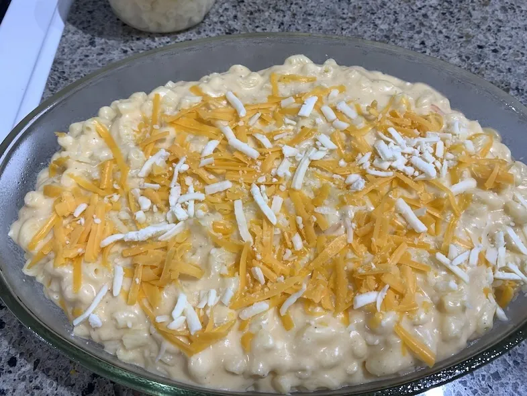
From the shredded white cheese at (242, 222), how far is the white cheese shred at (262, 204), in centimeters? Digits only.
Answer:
1.5
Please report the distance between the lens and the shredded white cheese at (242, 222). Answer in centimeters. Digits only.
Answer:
37.7
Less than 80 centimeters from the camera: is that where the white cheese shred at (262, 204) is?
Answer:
Yes
